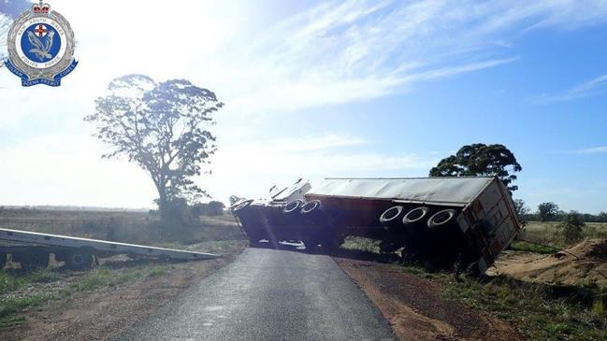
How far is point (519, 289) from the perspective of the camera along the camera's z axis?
11.4 m

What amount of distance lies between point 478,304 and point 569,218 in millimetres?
24821

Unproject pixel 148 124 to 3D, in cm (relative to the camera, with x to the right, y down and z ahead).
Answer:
(-1307, -386, 3912)

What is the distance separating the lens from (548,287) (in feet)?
39.1

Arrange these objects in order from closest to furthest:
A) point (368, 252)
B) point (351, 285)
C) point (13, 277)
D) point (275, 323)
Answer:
point (275, 323)
point (351, 285)
point (13, 277)
point (368, 252)

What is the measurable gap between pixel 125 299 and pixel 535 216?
53.6 meters

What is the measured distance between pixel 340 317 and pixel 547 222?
4578 centimetres

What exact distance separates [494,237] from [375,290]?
5.60 metres

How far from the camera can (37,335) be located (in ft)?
23.4

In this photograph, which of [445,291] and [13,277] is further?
[13,277]

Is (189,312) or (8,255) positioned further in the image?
(8,255)

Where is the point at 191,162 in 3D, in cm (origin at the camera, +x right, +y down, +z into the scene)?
(-992, -74, 4109)

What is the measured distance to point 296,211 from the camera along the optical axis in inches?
874

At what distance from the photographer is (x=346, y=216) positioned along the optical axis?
20.5 m

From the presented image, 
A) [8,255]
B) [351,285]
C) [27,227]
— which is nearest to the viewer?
[351,285]

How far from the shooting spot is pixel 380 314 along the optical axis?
8305 mm

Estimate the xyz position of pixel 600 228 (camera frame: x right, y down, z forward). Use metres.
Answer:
(22.26, 4.34, 34.78)

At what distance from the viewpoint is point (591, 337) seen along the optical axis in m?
7.44

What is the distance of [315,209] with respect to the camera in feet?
68.6

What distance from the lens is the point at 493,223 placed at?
14539 mm

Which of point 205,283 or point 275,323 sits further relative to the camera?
point 205,283

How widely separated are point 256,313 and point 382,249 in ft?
35.0

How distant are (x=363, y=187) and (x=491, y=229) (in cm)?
758
